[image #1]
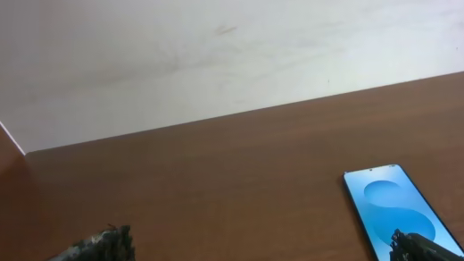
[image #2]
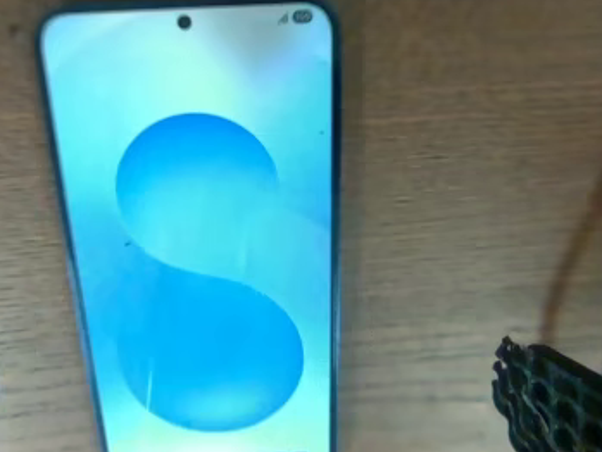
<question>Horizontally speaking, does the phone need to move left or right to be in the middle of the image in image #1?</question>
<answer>left</answer>
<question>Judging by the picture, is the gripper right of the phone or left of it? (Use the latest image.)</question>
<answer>right</answer>
